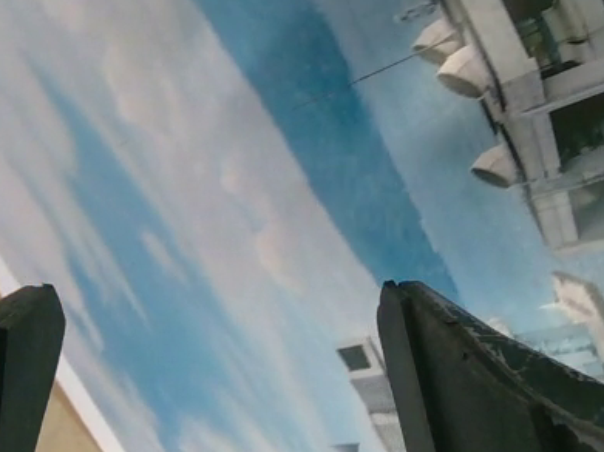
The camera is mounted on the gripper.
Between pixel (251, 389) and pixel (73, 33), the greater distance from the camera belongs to pixel (251, 389).
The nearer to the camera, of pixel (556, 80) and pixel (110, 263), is pixel (556, 80).
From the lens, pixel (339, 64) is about 6.9 inches away.
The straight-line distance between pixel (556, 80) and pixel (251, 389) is 5.9 inches.
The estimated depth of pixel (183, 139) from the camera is 8.1 inches.
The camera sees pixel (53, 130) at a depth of 8.9 inches.
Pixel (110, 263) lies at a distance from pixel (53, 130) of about 2.1 inches.
